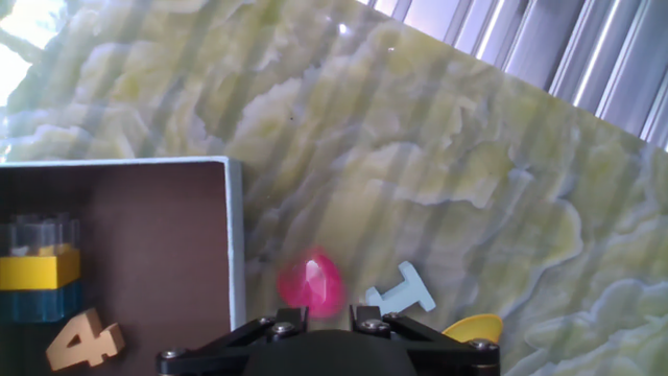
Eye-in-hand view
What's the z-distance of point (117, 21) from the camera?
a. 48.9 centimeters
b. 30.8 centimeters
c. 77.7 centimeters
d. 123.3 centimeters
b
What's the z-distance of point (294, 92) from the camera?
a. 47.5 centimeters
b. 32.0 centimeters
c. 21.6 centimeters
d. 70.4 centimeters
b
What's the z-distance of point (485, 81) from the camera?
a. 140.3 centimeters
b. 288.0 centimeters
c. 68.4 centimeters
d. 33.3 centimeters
d
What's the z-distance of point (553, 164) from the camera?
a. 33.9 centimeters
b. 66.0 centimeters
a
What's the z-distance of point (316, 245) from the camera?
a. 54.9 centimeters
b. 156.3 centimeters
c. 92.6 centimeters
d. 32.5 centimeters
d
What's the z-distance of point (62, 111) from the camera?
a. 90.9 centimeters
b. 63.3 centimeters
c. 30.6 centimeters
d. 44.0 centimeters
c
